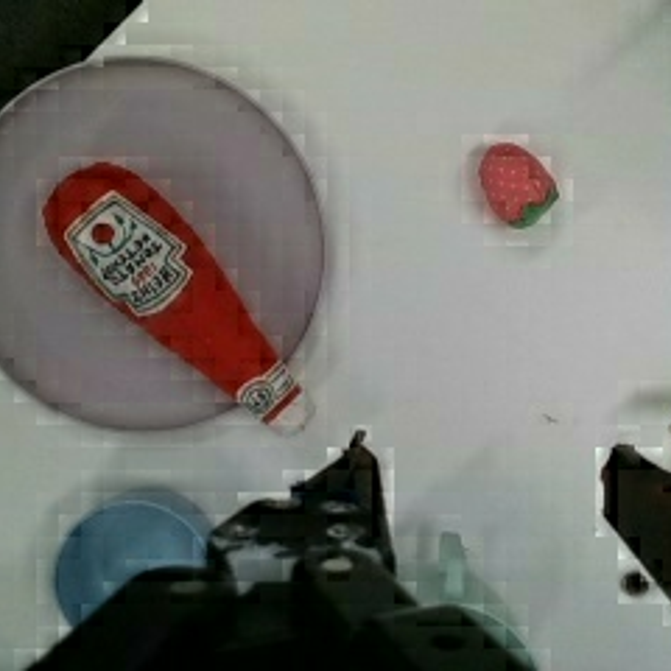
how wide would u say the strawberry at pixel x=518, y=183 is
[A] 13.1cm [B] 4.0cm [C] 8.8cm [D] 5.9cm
D
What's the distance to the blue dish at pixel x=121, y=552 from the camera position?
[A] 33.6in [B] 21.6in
B
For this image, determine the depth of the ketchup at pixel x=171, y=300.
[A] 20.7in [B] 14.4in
A
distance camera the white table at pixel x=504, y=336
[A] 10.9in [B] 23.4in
B
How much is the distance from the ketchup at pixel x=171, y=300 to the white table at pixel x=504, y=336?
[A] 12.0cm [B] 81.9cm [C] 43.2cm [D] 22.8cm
D
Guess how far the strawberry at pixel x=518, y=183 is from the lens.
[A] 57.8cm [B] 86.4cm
A
